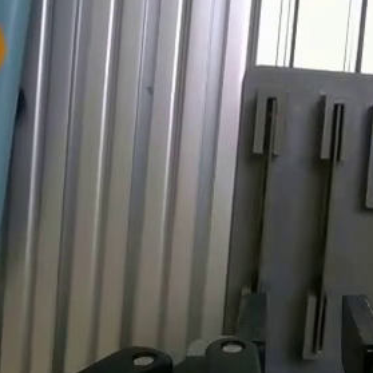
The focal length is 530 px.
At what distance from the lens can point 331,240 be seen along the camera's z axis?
11.73 inches

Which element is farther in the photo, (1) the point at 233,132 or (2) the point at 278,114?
(1) the point at 233,132

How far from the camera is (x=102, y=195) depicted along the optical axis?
32.7cm

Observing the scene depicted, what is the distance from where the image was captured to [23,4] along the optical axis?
28.4 cm

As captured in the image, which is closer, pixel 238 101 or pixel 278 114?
pixel 278 114

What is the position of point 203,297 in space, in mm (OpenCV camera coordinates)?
(11, 66, 321)

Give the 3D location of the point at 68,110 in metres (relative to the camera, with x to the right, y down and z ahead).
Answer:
(-0.069, -0.046, 0.325)

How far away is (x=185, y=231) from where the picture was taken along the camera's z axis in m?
0.320

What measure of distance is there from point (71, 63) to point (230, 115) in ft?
0.328

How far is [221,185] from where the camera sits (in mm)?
314

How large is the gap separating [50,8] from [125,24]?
1.80 inches

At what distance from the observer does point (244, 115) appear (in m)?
0.306

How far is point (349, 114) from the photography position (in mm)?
291

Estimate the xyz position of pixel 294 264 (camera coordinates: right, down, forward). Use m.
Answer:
(0.063, 0.045, 0.304)

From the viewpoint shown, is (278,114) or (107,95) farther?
(107,95)

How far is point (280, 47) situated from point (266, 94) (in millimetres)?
44

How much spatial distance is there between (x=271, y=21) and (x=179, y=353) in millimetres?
206

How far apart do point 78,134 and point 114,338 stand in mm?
126

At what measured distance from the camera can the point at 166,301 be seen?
32.5 cm

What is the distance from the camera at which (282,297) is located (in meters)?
0.306

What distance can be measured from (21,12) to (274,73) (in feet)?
0.457
